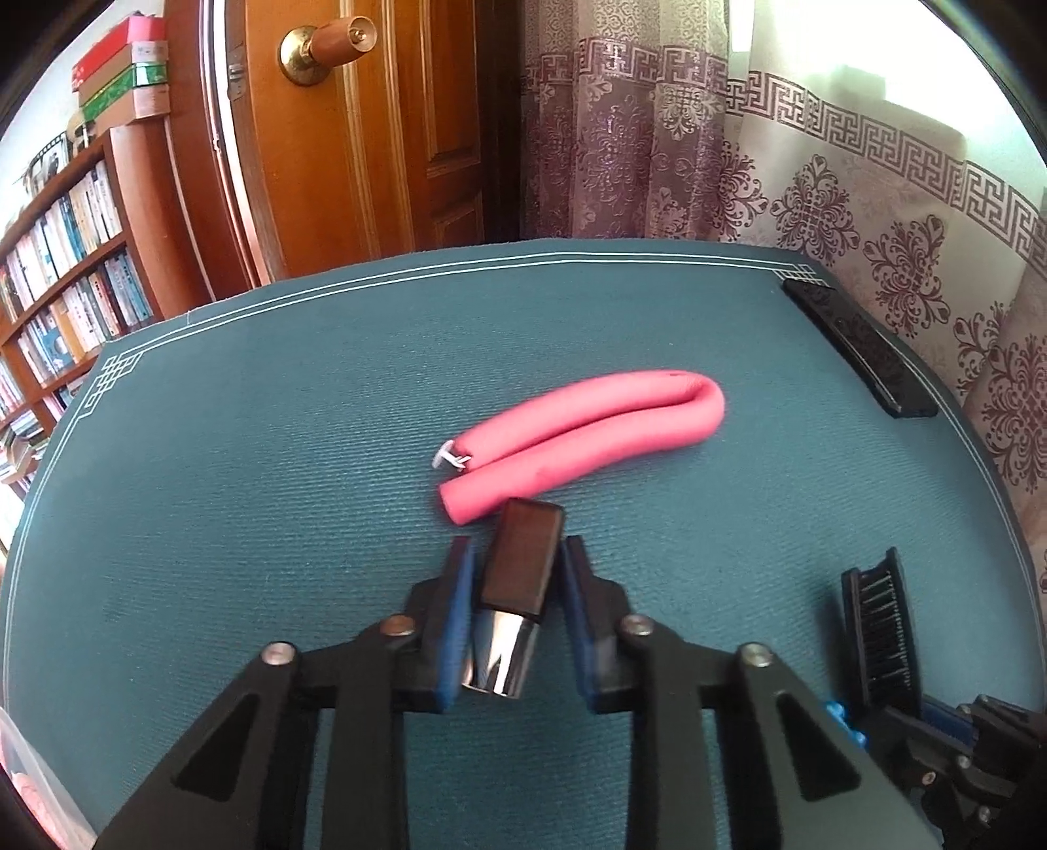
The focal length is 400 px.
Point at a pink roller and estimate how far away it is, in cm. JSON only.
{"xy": [576, 429], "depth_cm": 13.8}
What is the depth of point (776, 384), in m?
0.19
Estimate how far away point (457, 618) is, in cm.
8.6
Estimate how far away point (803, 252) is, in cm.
33.3
